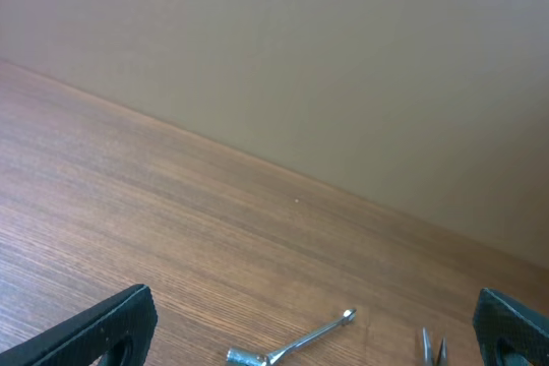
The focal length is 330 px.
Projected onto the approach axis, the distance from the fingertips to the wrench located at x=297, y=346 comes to 14 cm.
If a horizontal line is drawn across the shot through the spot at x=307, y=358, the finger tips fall above it.
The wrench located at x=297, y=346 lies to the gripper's left.
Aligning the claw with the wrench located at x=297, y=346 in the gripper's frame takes 2 cm to the left and 19 cm down.
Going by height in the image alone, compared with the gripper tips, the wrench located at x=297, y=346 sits lower.
